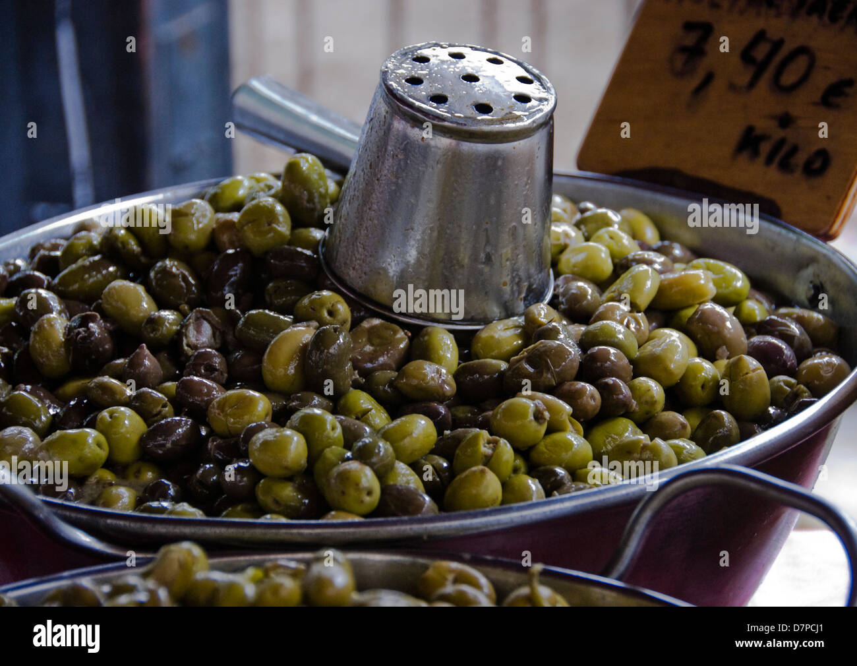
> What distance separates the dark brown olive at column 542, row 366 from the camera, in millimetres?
about 473 mm
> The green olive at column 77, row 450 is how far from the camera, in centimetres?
about 44.8 cm
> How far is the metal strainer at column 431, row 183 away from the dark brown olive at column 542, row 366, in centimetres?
about 7.8 cm
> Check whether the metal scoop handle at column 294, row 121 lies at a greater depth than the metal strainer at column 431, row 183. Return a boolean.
true
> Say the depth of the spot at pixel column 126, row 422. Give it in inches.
about 18.0 in
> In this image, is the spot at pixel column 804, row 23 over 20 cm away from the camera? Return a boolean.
true
